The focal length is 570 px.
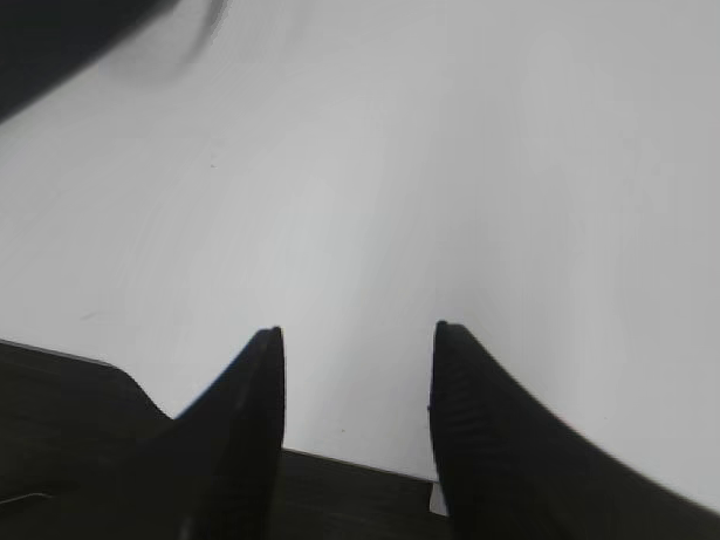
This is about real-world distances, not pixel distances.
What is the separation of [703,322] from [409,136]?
8.65 inches

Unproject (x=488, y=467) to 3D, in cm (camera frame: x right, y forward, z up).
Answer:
(1.8, 8.2, -2.8)

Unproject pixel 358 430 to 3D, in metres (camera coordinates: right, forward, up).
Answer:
(-0.001, 0.318, -0.088)

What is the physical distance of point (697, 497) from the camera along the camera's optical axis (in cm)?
31.0

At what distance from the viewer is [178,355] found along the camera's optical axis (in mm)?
332

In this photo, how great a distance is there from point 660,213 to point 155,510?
0.393 m

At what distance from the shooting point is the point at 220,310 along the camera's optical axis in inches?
13.51

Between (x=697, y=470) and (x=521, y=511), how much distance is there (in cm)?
31.0

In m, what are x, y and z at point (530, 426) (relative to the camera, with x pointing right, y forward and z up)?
(0.024, 0.082, -0.022)

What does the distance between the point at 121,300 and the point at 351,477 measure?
0.169 meters

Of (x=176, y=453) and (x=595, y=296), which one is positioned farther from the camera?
(x=595, y=296)

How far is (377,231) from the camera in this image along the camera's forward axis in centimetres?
36.9

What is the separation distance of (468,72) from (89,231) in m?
0.286

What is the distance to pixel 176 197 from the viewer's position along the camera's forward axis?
37.3 centimetres

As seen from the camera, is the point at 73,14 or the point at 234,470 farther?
the point at 73,14

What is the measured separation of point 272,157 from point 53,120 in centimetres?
15.3

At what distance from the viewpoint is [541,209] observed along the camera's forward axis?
14.97 inches

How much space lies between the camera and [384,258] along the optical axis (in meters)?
0.361

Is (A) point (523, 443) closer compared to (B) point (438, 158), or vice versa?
(A) point (523, 443)

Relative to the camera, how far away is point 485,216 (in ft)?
1.235

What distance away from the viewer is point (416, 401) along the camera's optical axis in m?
0.326
